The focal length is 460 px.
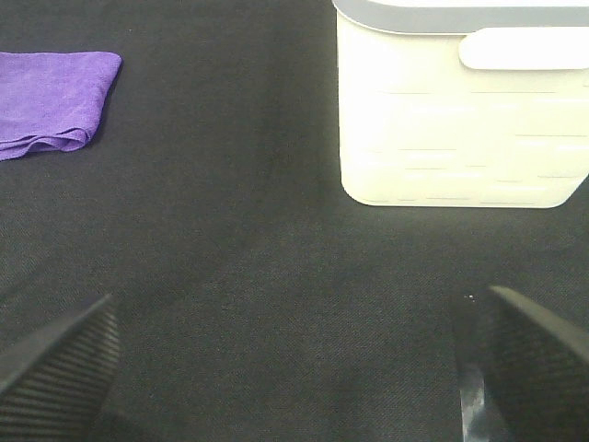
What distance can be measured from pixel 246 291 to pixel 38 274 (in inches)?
7.03

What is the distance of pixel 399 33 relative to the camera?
0.897 feet

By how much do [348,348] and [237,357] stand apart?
0.08m

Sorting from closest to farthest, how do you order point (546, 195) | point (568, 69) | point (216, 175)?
point (568, 69), point (546, 195), point (216, 175)

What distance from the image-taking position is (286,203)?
447mm

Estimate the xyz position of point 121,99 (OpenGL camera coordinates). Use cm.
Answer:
(-20.6, 12.6, -55.4)

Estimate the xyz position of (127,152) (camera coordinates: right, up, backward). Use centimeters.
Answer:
(-17.9, 5.6, -49.5)

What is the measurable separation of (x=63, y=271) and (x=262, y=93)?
0.30m

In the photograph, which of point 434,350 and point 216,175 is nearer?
point 434,350

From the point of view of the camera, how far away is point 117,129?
1.704 ft

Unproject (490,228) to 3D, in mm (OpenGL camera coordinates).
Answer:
(178, -21, -421)

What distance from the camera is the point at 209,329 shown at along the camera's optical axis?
1.192 feet

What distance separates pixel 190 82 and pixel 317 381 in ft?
1.31

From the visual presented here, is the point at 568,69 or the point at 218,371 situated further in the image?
the point at 218,371

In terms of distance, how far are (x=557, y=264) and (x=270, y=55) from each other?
0.42 meters

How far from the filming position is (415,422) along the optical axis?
0.32 metres

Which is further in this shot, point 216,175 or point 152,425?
point 216,175

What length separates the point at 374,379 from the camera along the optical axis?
0.34 meters

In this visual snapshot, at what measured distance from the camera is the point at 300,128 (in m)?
0.52

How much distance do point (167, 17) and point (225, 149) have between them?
305mm

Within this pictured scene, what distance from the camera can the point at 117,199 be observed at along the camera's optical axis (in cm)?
45.1

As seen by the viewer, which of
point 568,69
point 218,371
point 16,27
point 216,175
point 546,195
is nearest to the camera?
point 568,69

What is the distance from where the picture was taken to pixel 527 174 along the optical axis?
0.38m
